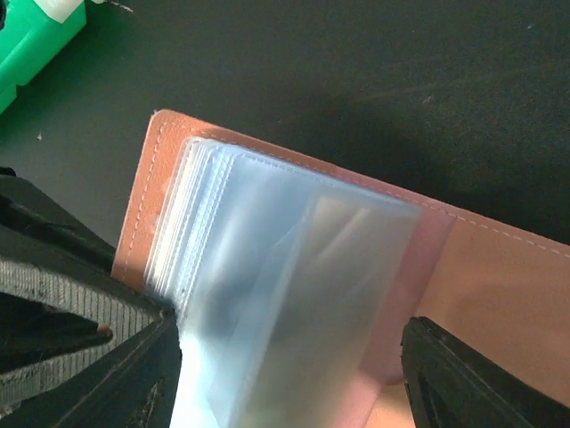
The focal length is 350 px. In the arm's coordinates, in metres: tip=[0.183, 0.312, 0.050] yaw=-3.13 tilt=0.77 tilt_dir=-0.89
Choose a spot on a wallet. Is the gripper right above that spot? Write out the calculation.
Wallet: pixel (490, 280)
Spot straight below the gripper: (291, 336)
Offset right in the image ≈ 0.047 m
Offset up in the image ≈ 0.015 m
Image right, in the arm's axes = (cos(yaw), sin(yaw)) = (cos(-3.13), sin(-3.13)) = (-1.000, -0.012)
Image up, in the arm's axes = (-sin(yaw), cos(yaw)) = (0.012, -1.000)
Move = offset right × image right + offset up × image up = 0.047 × (-1.000, -0.012) + 0.015 × (0.012, -1.000) = (-0.047, -0.016) m
Target = tip + move = (0.183, 0.312) + (-0.047, -0.016) = (0.136, 0.296) m
Length of the move = √((-0.047)² + (-0.016)²) = 0.050 m
Lined up (within 0.02 m)? 0.050 ≥ 0.02, so no
